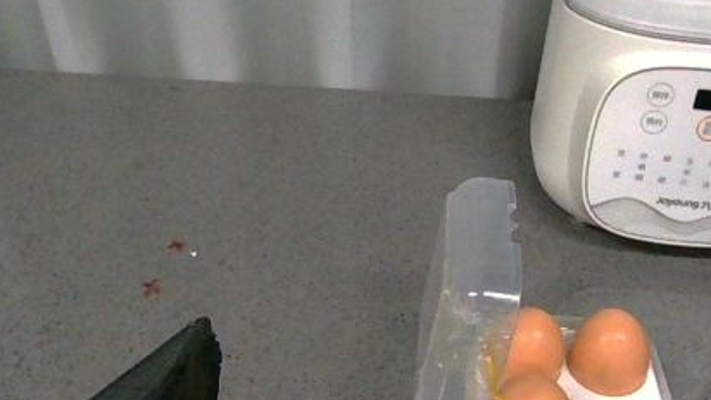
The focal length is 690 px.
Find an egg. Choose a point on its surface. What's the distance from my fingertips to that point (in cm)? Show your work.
Where the fingertips would meet: at (497, 345), depth ≈ 10.2 cm
Egg: at (608, 354), depth ≈ 35.1 cm
Forward = object depth - fingertip depth = 35.1 - 10.2 = 24.9 cm
Right of the fingertips ≈ 7.8 cm
Down from the fingertips ≈ 5.7 cm
Straight-line distance = √(forward² + right² + down²) = √(24.9² + 7.8² + 5.7²) = 26.7 cm
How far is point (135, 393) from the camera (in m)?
0.080
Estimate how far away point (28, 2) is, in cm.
69.8
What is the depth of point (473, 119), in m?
0.703
